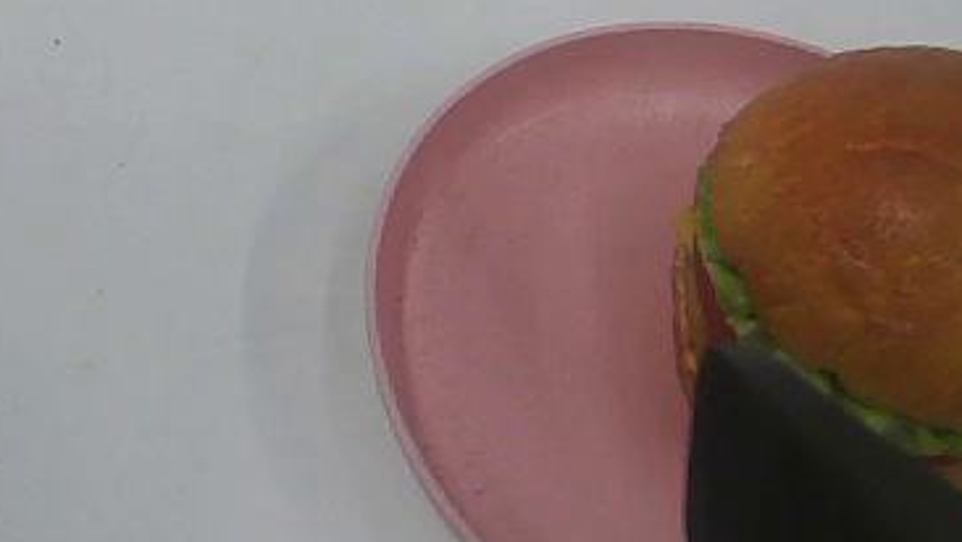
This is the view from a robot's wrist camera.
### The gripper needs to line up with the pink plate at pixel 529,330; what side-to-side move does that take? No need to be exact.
Right 7 centimeters.

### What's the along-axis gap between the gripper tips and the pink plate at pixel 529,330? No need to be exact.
23 centimeters.

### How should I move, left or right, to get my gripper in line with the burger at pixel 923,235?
Right.

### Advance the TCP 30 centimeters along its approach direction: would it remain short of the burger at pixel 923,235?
No.

